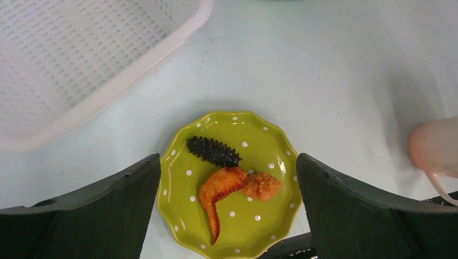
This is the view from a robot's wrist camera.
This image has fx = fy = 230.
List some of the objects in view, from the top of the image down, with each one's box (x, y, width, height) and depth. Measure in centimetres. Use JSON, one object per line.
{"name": "white plastic basket", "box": [0, 0, 212, 152], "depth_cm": 32.0}
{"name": "green polka dot plate", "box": [157, 111, 145, 148], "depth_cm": 31.1}
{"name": "pink cup", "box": [409, 116, 49, 90], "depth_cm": 32.0}
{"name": "fried chicken wing", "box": [199, 166, 48, 80], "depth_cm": 28.2}
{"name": "fried chicken wing", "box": [241, 171, 41, 31], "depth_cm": 28.7}

